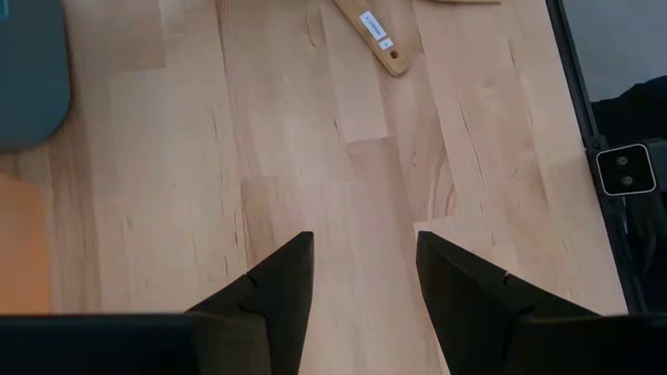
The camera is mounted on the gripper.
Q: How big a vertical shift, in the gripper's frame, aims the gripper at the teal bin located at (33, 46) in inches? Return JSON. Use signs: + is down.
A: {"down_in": -2.7}
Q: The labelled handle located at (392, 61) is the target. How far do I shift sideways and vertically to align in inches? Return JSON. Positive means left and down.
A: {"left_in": -1.6, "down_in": -2.4}
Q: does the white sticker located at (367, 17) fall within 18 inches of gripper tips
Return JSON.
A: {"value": true}
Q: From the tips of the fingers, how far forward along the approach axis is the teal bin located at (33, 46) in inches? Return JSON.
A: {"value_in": 5.2}
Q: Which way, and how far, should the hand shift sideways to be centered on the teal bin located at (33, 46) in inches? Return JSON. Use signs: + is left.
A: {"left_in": 7.9}
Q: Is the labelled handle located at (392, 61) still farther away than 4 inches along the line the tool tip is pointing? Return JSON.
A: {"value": true}
